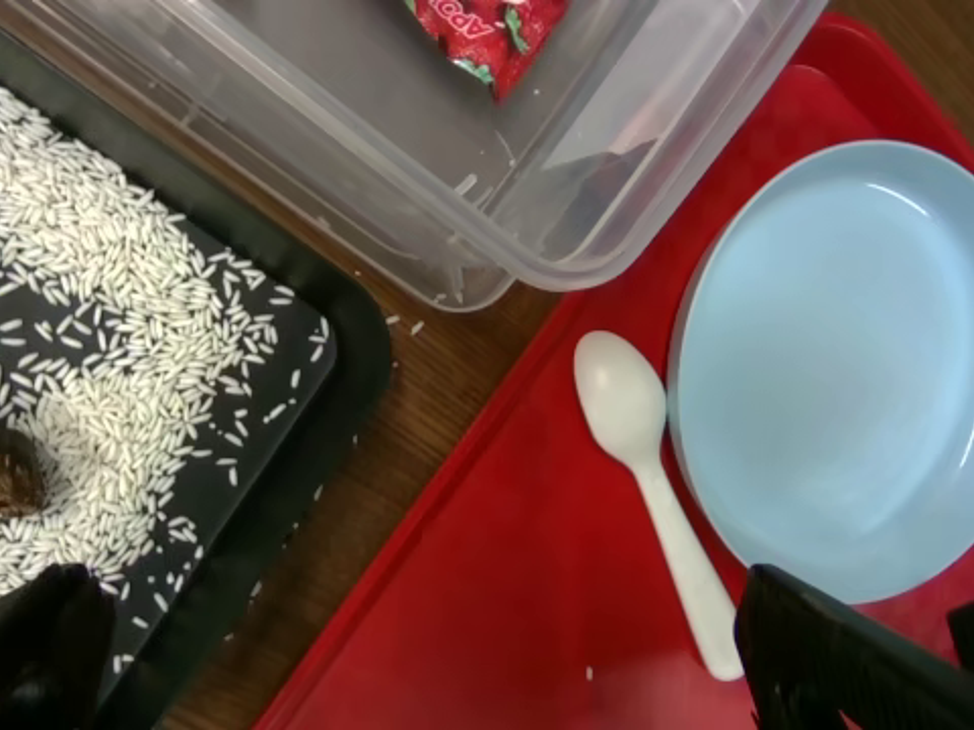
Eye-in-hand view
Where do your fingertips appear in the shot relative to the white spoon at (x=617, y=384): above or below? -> Below
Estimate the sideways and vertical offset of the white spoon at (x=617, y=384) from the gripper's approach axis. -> Right: 7.2 cm / down: 4.0 cm
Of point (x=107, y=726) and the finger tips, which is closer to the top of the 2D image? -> The finger tips
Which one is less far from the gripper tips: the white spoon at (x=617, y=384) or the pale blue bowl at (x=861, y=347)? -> The white spoon
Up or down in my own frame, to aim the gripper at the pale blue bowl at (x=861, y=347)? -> Down
